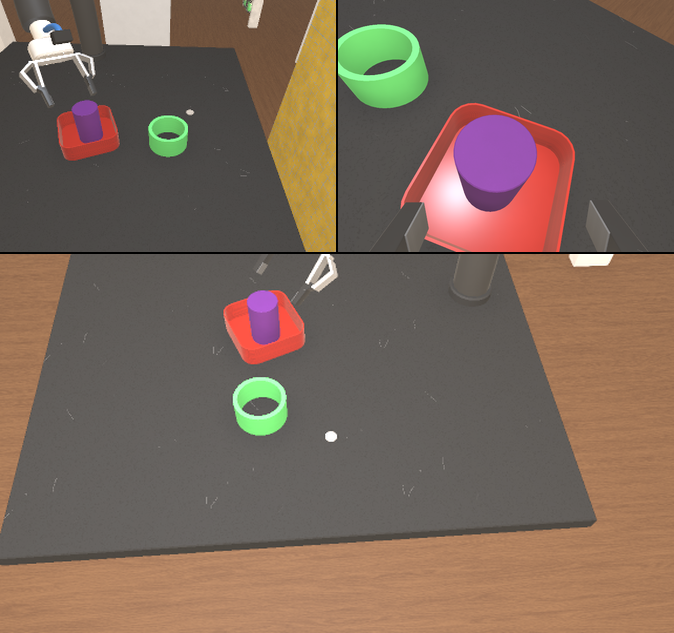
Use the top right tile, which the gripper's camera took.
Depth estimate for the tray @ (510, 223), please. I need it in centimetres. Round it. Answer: 20
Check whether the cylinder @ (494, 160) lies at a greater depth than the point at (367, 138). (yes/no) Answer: no
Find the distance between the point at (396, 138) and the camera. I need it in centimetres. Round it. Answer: 23
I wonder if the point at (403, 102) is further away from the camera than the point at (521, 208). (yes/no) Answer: yes
